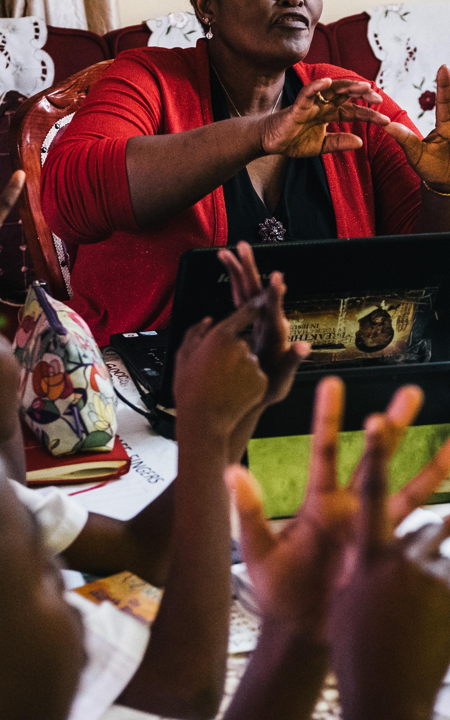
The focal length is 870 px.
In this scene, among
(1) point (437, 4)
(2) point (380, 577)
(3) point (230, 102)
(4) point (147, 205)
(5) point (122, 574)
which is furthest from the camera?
(1) point (437, 4)

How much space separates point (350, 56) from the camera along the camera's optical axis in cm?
256

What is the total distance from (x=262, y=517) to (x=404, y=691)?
100mm

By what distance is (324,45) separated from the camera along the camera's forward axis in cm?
253

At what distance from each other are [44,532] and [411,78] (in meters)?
2.39

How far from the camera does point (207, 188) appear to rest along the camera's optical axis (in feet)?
4.34

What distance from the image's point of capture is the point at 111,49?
2.43m

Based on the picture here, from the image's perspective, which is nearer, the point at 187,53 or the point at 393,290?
the point at 393,290

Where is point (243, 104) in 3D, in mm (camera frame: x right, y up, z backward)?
(36, 482, -1633)

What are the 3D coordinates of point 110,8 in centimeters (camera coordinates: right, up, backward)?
(-35, 109, -268)

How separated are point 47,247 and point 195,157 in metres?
0.49

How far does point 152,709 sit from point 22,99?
1.97 m

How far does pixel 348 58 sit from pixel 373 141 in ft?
3.45

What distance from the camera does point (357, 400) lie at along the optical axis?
852 mm

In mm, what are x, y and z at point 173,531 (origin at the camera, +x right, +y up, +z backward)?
(-38, -127, -651)

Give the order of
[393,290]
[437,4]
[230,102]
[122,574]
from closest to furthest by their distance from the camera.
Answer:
[122,574]
[393,290]
[230,102]
[437,4]

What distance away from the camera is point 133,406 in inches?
44.7

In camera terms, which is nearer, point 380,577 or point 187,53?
point 380,577

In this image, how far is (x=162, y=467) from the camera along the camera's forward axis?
98 cm

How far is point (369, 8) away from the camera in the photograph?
2866mm

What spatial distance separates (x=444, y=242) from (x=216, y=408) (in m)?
0.42

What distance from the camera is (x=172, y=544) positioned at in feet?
2.09

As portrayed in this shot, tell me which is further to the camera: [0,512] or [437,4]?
[437,4]
